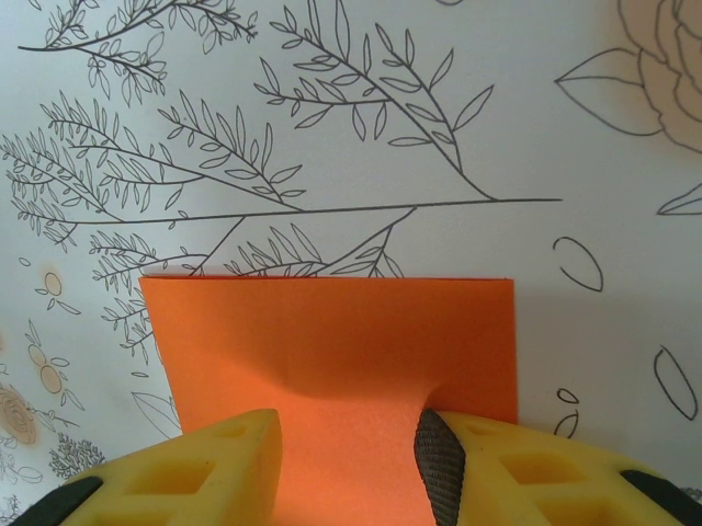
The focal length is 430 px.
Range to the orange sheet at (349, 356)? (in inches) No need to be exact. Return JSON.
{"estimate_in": 4}
